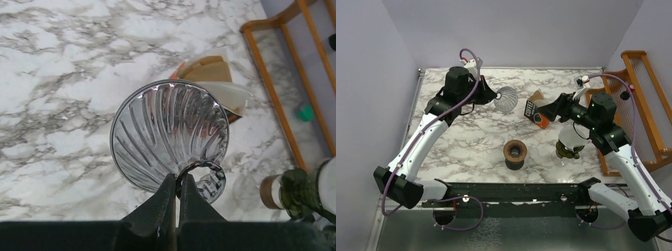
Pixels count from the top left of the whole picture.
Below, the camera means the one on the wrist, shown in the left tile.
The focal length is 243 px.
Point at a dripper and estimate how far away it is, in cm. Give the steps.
Location: (168, 130)
Opposite edges: (112, 126), (227, 147)
Span in pixels = √((227 - 112)² + (147 - 126)²) = 117 px
True span ≈ 9.7 cm
Distance from the camera = focal length × true span / span in pixels = 243 × 9.7 / 117 = 20.1 cm
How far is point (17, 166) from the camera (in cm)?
35.7
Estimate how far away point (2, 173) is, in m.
0.347
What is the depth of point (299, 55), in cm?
73.5
